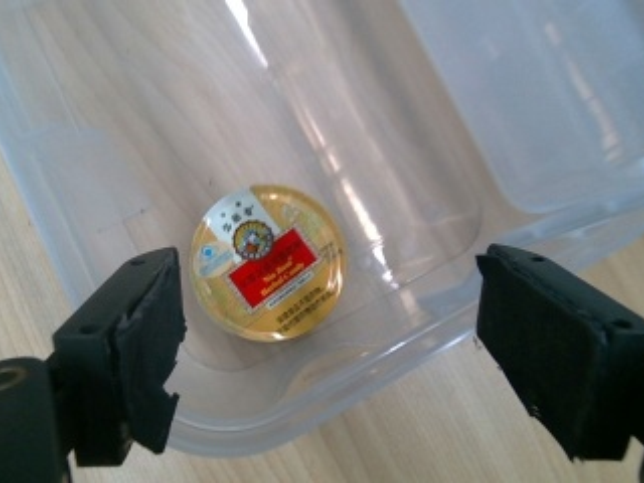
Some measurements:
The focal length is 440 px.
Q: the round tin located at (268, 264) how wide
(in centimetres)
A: approximately 6.9 cm
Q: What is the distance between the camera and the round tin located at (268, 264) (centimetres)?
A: approximately 19.4 cm
